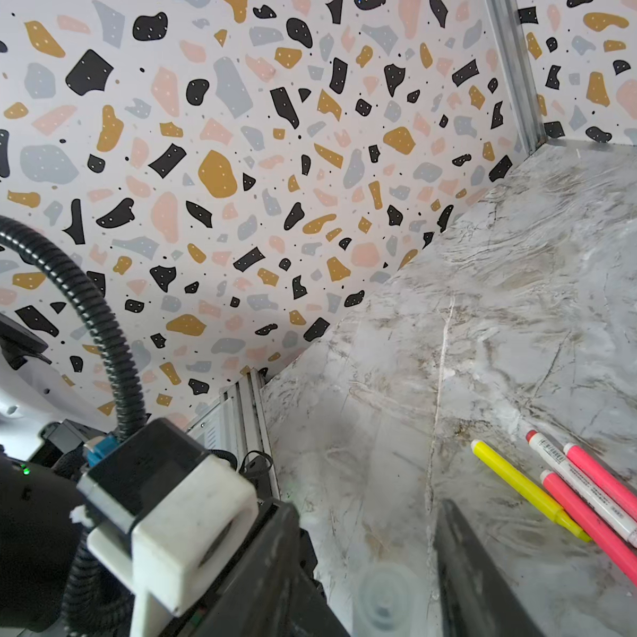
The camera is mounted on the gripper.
> If the cap @ x=381, y=601 started tipping sideways toward the white pen @ x=595, y=493, which side of the cap @ x=381, y=601, left or right as the camera sees it, would need a brace?
right
> If something struck the yellow pen @ x=522, y=484 on its left as seen in the photo, would the yellow pen @ x=522, y=484 move toward the middle or the edge of the frame?
the edge
> Suppose the right side of the image were blacked out. Would the white pen @ x=595, y=493 be hidden?
yes
> When laying out callouts, which side of the yellow pen @ x=522, y=484, left or right, is nearer the gripper?
left
